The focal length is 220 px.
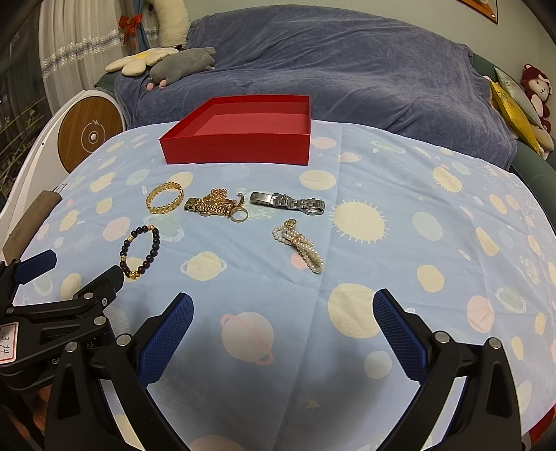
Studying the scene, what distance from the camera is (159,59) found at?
855 mm

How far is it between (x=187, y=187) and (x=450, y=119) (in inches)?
40.70

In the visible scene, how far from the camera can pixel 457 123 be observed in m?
0.648

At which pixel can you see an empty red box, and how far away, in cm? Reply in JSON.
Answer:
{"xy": [238, 148], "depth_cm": 30.4}

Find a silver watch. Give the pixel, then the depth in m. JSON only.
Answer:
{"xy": [288, 202], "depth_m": 0.252}

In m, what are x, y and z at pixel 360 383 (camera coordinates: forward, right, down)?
(0.125, 0.061, 0.118)

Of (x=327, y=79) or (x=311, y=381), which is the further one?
(x=327, y=79)

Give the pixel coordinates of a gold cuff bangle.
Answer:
[164,198]

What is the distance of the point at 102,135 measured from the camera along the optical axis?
814 mm

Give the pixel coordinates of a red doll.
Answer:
[537,90]

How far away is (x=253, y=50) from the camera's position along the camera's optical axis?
3.373 feet

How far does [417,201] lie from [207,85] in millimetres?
996

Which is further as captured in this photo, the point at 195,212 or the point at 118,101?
the point at 118,101

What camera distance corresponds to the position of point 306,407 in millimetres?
116

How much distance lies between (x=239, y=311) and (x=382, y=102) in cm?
90.8

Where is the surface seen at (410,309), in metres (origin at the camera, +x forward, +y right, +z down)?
(0.162, 0.119, 0.075)

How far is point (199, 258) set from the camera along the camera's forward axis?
0.208 m

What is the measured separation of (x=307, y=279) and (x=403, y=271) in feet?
0.320

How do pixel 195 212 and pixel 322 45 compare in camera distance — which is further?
pixel 322 45

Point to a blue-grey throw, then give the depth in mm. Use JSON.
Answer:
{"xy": [335, 64], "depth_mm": 928}

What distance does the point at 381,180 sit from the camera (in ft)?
0.949

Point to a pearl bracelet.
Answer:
(301,246)

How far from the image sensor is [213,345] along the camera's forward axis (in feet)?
0.492
